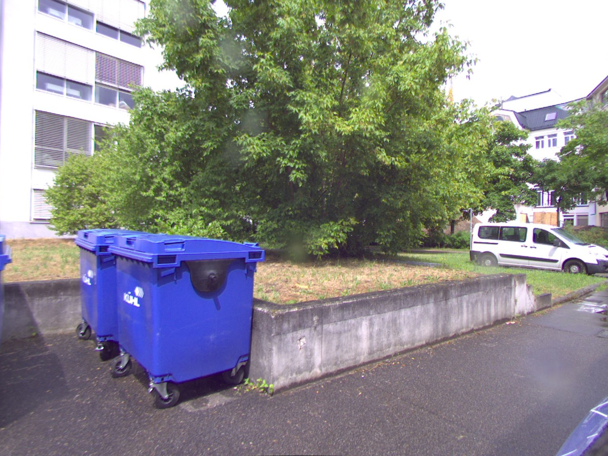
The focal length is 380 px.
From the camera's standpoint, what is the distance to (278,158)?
6.56 m

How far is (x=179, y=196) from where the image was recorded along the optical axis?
8.40 metres

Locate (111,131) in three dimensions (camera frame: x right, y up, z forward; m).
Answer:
(-4.78, 2.30, 9.25)

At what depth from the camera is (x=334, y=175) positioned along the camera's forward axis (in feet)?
29.0

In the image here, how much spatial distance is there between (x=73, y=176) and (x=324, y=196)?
28.9 feet

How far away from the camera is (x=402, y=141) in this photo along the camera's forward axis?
308 inches

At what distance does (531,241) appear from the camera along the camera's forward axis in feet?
47.5

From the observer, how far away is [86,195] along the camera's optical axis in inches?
484

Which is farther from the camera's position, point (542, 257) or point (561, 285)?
point (542, 257)

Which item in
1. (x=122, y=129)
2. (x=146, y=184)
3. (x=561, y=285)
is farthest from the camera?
(x=561, y=285)

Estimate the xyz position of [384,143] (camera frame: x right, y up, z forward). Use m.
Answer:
(1.51, 1.53, 7.10)

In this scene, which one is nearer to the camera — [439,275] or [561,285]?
[439,275]

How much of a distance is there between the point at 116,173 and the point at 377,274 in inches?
219

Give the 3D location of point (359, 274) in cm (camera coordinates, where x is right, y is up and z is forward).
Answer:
(86, -71, 591)

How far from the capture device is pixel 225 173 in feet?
25.6

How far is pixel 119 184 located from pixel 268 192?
12.9ft

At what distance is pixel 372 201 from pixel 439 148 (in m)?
1.90

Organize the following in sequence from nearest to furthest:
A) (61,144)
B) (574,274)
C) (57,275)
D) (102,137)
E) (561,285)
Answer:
(57,275)
(102,137)
(561,285)
(574,274)
(61,144)

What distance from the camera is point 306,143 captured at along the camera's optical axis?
654cm

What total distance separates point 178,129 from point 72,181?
7951mm

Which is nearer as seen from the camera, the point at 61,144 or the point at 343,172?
the point at 343,172

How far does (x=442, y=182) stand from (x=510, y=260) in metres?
9.04

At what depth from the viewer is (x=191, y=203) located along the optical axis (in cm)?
740
